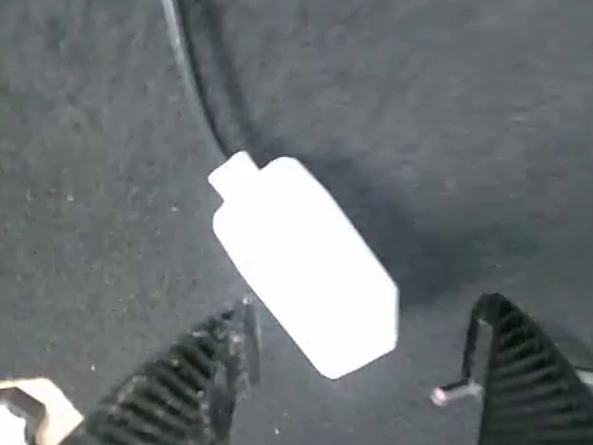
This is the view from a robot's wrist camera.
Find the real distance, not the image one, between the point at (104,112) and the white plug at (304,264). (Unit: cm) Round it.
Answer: 6 centimetres
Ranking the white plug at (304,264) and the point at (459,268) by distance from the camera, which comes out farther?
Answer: the point at (459,268)
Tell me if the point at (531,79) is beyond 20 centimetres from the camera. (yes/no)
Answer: no
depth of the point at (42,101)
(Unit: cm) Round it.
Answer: 15 centimetres
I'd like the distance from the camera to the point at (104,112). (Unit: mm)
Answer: 148 millimetres
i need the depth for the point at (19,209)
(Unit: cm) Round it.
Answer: 16 centimetres
